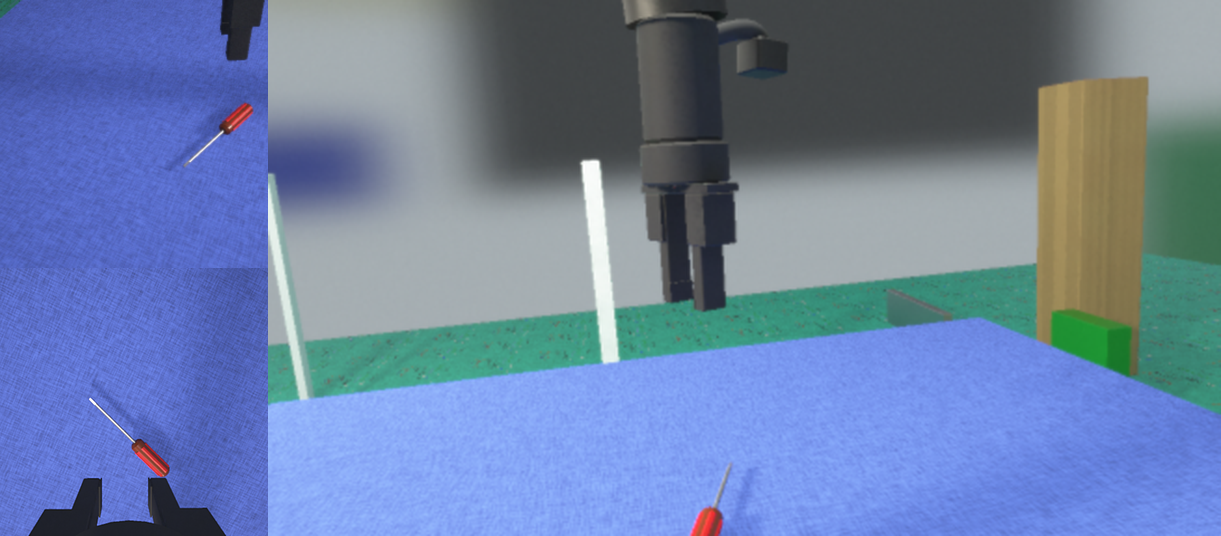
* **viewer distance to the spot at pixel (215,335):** 318 mm
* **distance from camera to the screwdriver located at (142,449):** 308 mm
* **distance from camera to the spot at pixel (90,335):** 309 mm
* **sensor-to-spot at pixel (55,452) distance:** 322 mm
